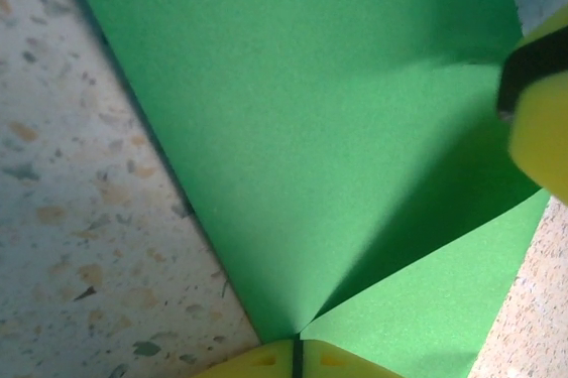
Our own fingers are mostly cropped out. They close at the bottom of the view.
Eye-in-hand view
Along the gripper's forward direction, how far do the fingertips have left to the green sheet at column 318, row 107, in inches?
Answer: 0.4 in
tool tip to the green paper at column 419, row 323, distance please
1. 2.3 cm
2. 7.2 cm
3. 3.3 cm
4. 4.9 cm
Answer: 4
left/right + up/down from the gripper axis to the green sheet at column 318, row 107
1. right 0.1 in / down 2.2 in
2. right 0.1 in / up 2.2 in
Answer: 2
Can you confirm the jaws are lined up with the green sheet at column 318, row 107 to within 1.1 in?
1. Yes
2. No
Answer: 2
